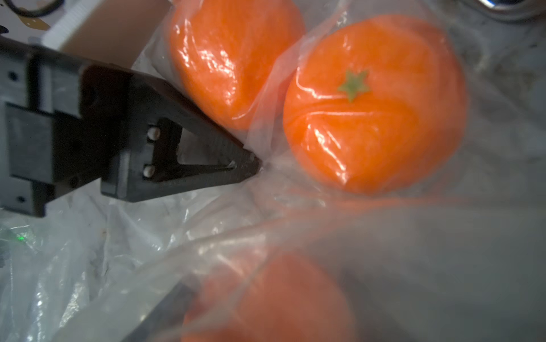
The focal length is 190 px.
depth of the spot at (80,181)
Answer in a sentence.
The camera is separated from the spot at (80,181) by 9.0 cm.

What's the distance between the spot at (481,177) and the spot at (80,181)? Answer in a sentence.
Between the spot at (481,177) and the spot at (80,181), the distance is 19.5 cm.

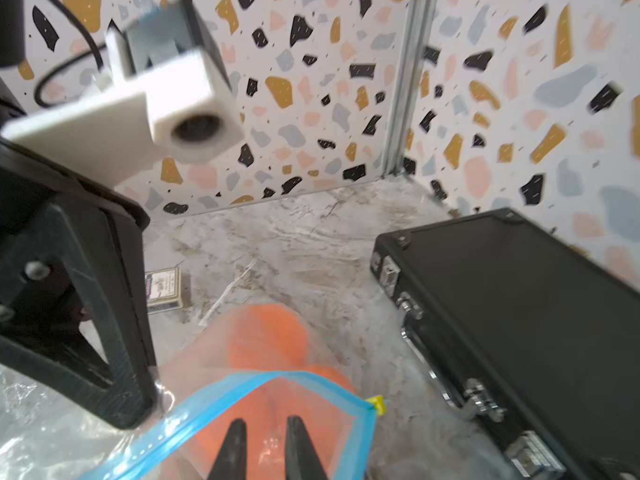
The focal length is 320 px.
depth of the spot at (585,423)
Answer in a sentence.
The camera is separated from the spot at (585,423) by 25.7 cm.

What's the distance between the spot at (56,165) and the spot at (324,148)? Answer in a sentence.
Between the spot at (56,165) and the spot at (324,148), the distance is 60.2 cm.

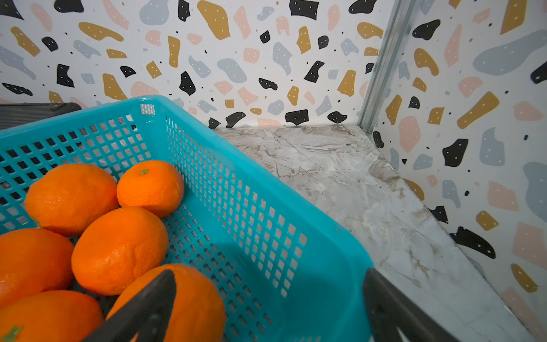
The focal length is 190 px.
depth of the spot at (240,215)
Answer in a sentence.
The camera is separated from the spot at (240,215) by 18.8 cm.

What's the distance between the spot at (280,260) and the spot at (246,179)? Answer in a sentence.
Between the spot at (280,260) and the spot at (246,179), the distance is 7.1 cm.

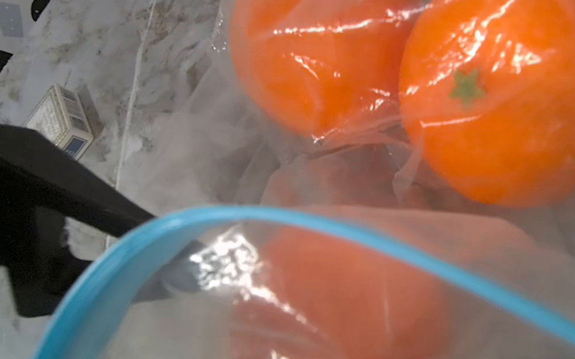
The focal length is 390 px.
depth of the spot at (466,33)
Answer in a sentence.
The camera is separated from the spot at (466,33) by 10.8 cm.

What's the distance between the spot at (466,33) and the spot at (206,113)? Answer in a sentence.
Between the spot at (466,33) and the spot at (206,113), the distance is 17.8 cm.

